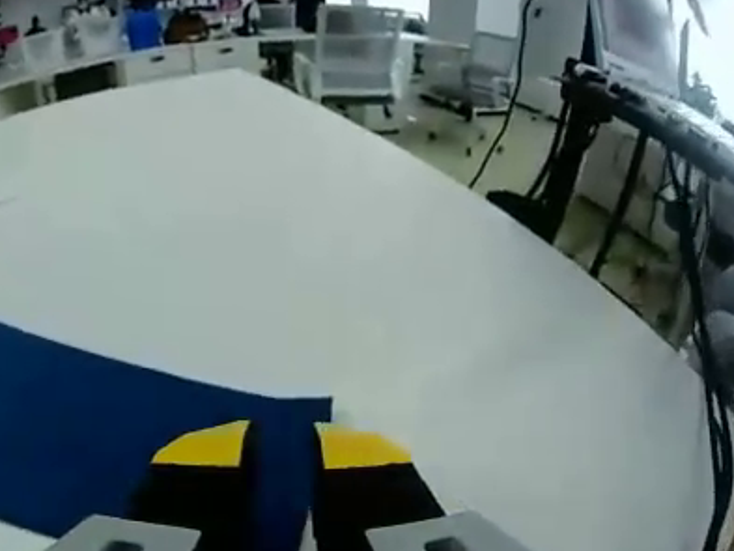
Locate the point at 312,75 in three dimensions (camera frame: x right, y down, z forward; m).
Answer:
(-0.239, -1.006, 1.804)

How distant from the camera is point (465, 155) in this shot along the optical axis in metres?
2.575

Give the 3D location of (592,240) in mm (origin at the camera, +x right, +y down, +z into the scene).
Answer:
(1269, -171, 1934)

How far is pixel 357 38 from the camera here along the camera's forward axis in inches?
70.71

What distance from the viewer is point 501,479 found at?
0.147 metres

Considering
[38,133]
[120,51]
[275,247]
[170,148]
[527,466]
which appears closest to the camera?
[527,466]

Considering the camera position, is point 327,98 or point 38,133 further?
point 327,98

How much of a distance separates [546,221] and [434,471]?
1.492 ft

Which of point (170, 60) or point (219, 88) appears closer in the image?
point (219, 88)

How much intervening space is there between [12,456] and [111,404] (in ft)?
0.197

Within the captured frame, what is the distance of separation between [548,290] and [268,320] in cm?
18.6

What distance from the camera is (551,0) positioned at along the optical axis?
344.2 centimetres

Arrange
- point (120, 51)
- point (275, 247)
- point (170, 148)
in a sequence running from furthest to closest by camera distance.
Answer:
point (120, 51), point (170, 148), point (275, 247)

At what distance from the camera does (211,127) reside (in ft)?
1.546

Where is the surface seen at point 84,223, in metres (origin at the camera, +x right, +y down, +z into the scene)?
(-0.234, -0.043, 0.269)

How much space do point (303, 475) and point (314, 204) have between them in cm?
22.3

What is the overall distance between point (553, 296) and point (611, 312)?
0.049 meters

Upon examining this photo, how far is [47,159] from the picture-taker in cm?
37.8

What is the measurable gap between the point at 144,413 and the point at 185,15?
93.66 inches

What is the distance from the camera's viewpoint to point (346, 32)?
175.2 cm

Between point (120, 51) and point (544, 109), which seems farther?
point (544, 109)

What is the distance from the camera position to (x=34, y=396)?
0.457 feet

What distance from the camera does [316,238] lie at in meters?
0.278
